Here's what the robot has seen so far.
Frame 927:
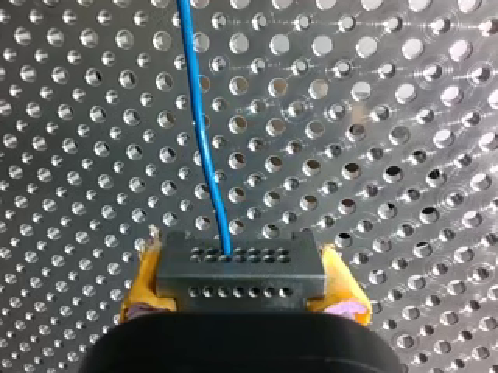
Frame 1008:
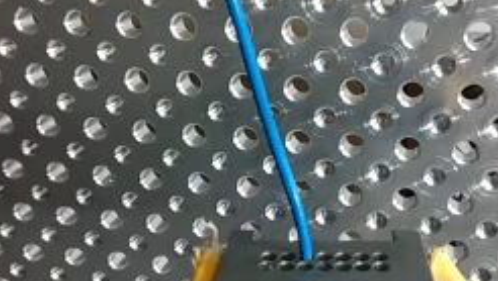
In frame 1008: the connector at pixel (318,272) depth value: 114 millimeters
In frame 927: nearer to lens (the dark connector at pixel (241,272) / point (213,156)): the dark connector at pixel (241,272)
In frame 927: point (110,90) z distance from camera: 254 millimeters
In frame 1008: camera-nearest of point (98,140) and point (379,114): point (379,114)
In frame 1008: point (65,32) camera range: 234 millimeters
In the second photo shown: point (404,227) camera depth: 224 millimeters
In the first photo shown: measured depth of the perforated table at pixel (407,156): 234 millimeters
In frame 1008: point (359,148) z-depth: 220 millimeters
